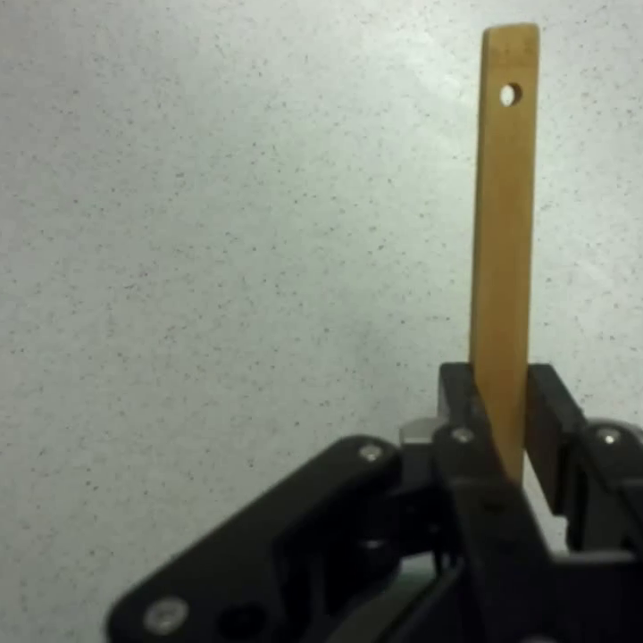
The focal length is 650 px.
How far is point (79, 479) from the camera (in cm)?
29.8
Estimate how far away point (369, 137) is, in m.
0.311
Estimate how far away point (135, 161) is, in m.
0.324
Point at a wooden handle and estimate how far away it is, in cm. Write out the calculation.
Location: (488, 358)
Edges: (475, 250), (531, 252)
Size in the image = √((531 - 475)² + (252 - 250)²) = 56 px
True size ≈ 1.3 cm
Depth = focal length × true size / size in the image = 650 × 1.3 / 56 = 15.1 cm
